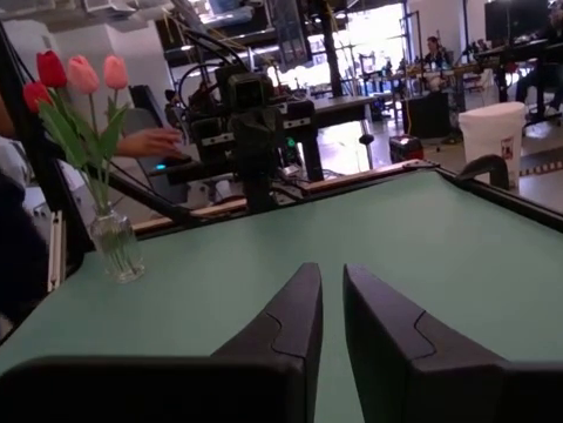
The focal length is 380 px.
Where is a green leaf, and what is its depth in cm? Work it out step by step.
Location: (58, 127)
Opposite edges: (42, 101), (82, 163)
Span in the image = √((82 − 42)² + (163 − 101)²) = 74 px
True span ≈ 10.0 cm
Depth = focal length × true span / span in the image = 380 × 10.0 / 74 = 51.4 cm
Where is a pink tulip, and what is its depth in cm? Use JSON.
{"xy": [81, 75], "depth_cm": 48.8}
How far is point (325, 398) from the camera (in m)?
0.306
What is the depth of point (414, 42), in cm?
489.5
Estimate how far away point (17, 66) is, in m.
0.631
